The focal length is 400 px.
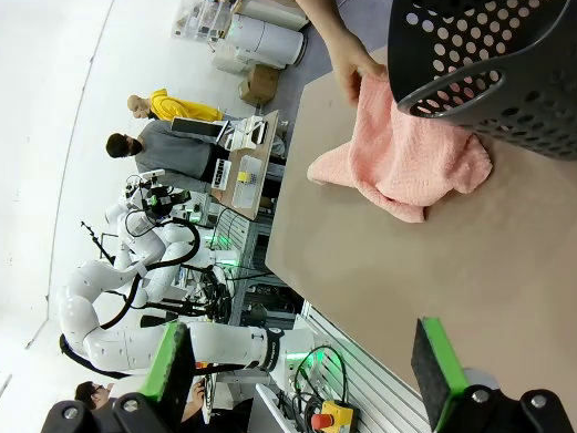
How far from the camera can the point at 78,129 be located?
3.686 m

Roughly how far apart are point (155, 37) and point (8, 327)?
3.616m

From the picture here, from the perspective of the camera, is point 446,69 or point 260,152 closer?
point 446,69

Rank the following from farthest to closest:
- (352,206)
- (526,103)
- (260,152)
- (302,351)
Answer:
(260,152) → (302,351) → (352,206) → (526,103)

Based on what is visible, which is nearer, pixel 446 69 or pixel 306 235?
pixel 446 69

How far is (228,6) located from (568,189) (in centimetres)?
410.1

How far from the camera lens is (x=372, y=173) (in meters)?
0.689

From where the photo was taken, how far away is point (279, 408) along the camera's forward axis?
4.055 feet

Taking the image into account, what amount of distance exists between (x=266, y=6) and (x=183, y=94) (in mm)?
1270

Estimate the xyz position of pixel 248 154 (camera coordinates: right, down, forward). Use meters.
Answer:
(-0.246, -0.384, 2.453)

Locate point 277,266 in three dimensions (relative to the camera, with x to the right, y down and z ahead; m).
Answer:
(-0.032, 0.145, 1.163)

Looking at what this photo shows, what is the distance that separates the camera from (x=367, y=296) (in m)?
0.703

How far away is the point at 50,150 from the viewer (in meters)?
3.608

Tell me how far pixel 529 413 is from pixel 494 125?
0.259 meters

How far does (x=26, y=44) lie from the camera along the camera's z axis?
3302 mm

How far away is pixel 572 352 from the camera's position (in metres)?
0.317

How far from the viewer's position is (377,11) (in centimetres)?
270.8

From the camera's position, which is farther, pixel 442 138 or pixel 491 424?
pixel 442 138

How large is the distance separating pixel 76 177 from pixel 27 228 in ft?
2.607

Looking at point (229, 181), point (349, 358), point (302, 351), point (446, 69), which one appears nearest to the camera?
point (446, 69)

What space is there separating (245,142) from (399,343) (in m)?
2.168

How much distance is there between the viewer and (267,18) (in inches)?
148.92

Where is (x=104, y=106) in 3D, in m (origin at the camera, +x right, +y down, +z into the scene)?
(-1.902, -1.140, 3.754)
